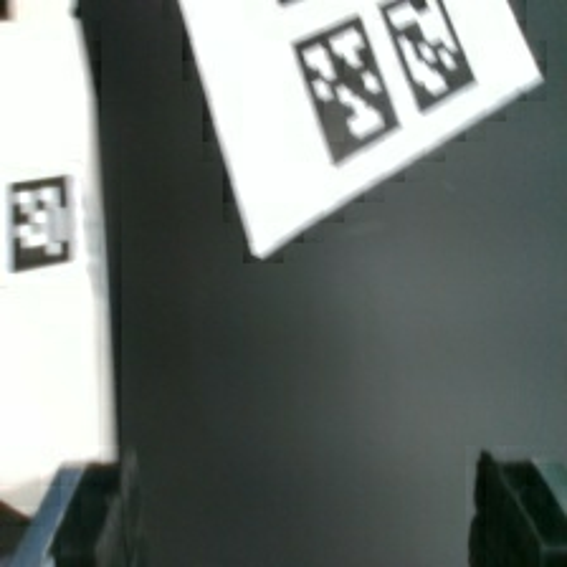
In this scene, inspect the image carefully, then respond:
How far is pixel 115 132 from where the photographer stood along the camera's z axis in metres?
0.19

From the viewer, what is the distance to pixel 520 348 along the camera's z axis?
211 millimetres

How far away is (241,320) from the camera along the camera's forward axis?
18.2 centimetres

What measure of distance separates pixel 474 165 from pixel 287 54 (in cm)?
11.5

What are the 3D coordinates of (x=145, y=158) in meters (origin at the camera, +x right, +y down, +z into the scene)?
(-0.068, -0.032, 0.191)

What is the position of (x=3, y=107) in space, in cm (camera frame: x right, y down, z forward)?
(-10.5, -3.6, 14.7)

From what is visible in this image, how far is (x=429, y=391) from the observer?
0.19 meters

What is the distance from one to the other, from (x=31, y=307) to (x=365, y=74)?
0.589 feet

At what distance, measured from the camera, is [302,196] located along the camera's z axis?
8.06 inches

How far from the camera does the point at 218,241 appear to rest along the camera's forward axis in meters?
0.19

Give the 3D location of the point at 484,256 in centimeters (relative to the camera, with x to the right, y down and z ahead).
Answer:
(10.8, -0.7, 22.1)

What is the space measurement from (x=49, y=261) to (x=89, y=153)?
2.9cm

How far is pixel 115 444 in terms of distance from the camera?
159 mm

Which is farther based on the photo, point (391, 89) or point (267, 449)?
point (391, 89)

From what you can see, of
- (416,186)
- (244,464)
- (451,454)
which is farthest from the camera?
(416,186)

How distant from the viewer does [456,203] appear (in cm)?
22.5

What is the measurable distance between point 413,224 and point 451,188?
3.0 cm

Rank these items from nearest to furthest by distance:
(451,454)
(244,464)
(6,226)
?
(6,226), (244,464), (451,454)

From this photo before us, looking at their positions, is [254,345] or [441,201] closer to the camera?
[254,345]

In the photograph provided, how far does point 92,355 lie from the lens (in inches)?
5.33

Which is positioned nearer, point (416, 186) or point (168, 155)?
point (168, 155)

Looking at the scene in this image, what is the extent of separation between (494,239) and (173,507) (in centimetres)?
18.5

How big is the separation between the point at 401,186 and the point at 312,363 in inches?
3.15
